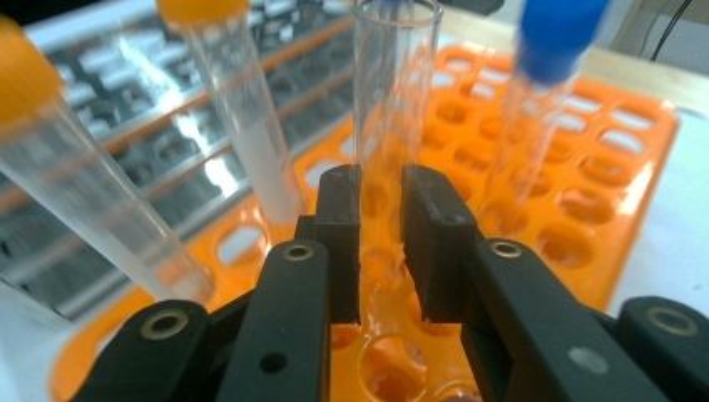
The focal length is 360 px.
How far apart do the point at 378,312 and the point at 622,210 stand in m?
0.100

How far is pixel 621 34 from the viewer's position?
1.207 meters

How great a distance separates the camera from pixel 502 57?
206mm

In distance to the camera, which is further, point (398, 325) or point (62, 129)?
point (398, 325)

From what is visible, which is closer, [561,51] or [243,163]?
[561,51]

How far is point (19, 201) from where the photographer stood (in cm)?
12.4

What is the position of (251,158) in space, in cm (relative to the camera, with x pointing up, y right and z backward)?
(1.3, -3.2, -11.4)

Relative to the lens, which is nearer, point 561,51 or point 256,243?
point 561,51

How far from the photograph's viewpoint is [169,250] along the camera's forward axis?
0.100m

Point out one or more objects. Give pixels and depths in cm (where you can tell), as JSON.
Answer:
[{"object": "clear uncapped tube", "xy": [393, 101]}, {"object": "blue-capped tube", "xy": [539, 101], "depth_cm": 8.6}, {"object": "orange rack", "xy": [602, 193], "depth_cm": 13.6}]

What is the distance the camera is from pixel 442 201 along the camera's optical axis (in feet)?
0.275

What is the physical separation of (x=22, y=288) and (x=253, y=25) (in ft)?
0.516

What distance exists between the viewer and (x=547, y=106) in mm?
87

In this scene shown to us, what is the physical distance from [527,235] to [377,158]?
0.077m

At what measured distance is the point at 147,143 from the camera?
0.162 meters

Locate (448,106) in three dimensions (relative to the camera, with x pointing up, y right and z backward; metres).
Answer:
(0.047, 0.047, -0.180)

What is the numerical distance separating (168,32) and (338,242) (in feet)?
0.583

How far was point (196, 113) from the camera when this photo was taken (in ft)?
0.563
